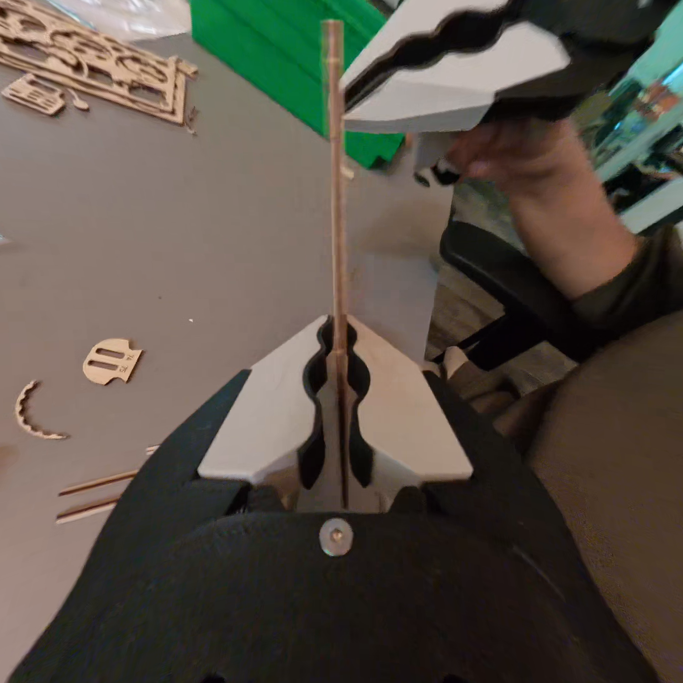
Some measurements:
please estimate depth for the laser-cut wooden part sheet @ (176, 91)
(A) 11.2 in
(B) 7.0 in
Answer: A
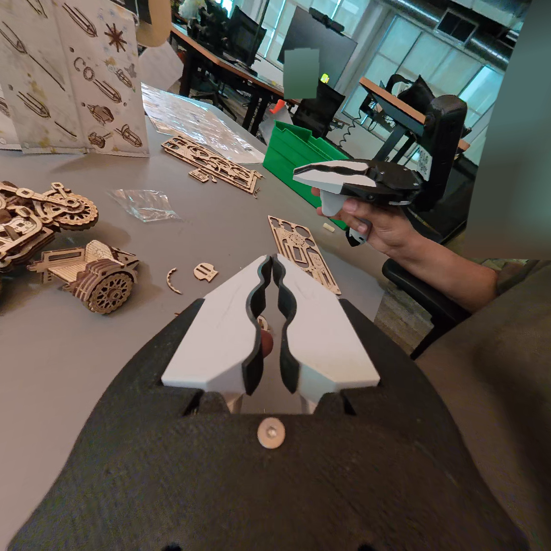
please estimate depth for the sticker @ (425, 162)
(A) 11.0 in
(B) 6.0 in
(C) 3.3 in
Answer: A
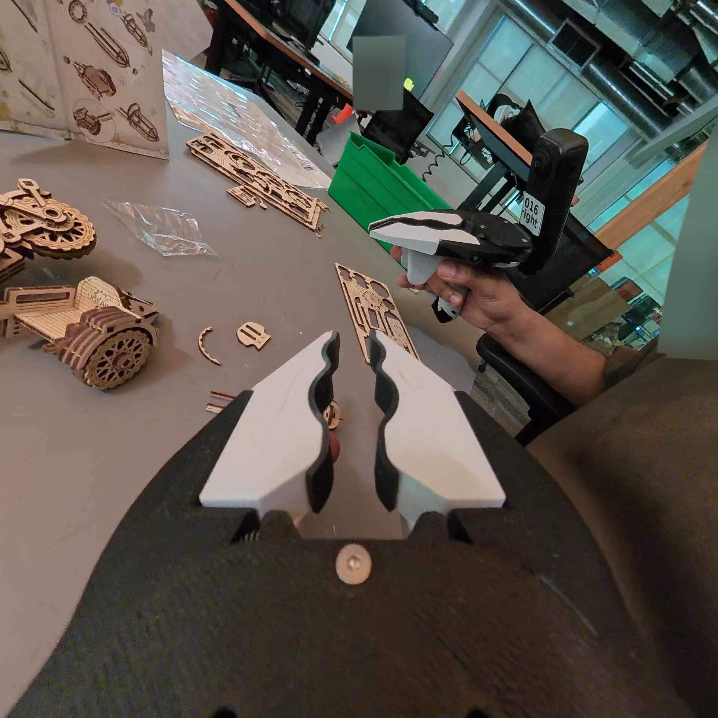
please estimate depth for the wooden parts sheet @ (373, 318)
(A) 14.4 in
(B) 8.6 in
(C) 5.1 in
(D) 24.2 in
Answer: A
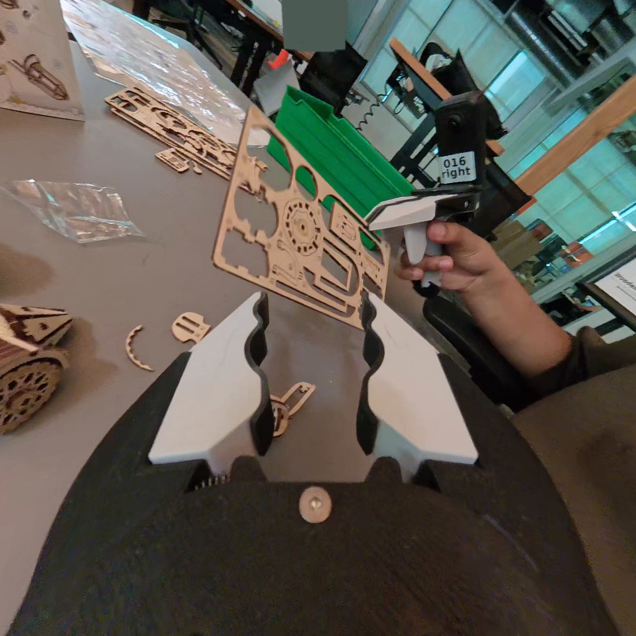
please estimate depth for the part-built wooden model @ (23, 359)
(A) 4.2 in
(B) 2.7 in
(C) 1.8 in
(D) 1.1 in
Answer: A
